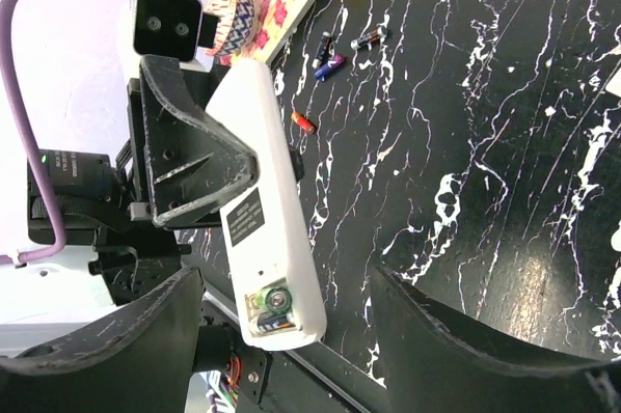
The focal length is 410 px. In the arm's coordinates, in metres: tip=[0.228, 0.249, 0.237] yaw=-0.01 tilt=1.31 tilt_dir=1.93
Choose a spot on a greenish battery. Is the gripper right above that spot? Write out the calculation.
Greenish battery: at (272, 303)
Going straight down, the gripper lands at: (548, 298)
Offset right in the image ≈ -0.023 m
Offset up in the image ≈ -0.008 m
Image right, in the arm's axes = (cos(yaw), sin(yaw)) = (cos(-0.01), sin(-0.01)) = (1.000, -0.010)
Image up, in the arm's axes = (-sin(yaw), cos(yaw)) = (0.010, 1.000)
Move = offset right × image right + offset up × image up = -0.023 × (1.000, -0.010) + (-0.008) × (0.010, 1.000) = (-0.023, -0.008) m
Target = tip + move = (0.228, 0.249) + (-0.023, -0.008) = (0.205, 0.241) m
Distance to move = √((-0.023)² + (-0.008)²) = 0.024 m
Lined up (within 0.02 m)? 0.024 ≥ 0.02, so no
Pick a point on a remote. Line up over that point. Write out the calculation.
Remote: at (268, 200)
Going straight down, the gripper lands at: (548, 298)
Offset right in the image ≈ -0.016 m
Offset up in the image ≈ 0.034 m
Image right, in the arm's axes = (cos(yaw), sin(yaw)) = (cos(-0.01), sin(-0.01)) = (1.000, -0.010)
Image up, in the arm's axes = (-sin(yaw), cos(yaw)) = (0.010, 1.000)
Move = offset right × image right + offset up × image up = -0.016 × (1.000, -0.010) + 0.034 × (0.010, 1.000) = (-0.016, 0.034) m
Target = tip + move = (0.228, 0.249) + (-0.016, 0.034) = (0.212, 0.283) m
Distance to move = √((-0.016)² + 0.034²) = 0.038 m
Lined up before moving (within 0.02 m)? 0.038 ≥ 0.02, so no
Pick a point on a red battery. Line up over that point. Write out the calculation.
Red battery: at (304, 122)
Going straight down, the gripper lands at: (548, 298)
Offset right in the image ≈ -0.231 m
Offset up in the image ≈ 0.226 m
Image right, in the arm's axes = (cos(yaw), sin(yaw)) = (cos(-0.01), sin(-0.01)) = (1.000, -0.010)
Image up, in the arm's axes = (-sin(yaw), cos(yaw)) = (0.010, 1.000)
Move = offset right × image right + offset up × image up = -0.231 × (1.000, -0.010) + 0.226 × (0.010, 1.000) = (-0.229, 0.228) m
Target = tip + move = (0.228, 0.249) + (-0.229, 0.228) = (-0.001, 0.477) m
Distance to move = √((-0.229)² + 0.228²) = 0.323 m
Lined up before moving (within 0.02 m)? 0.323 ≥ 0.02, so no
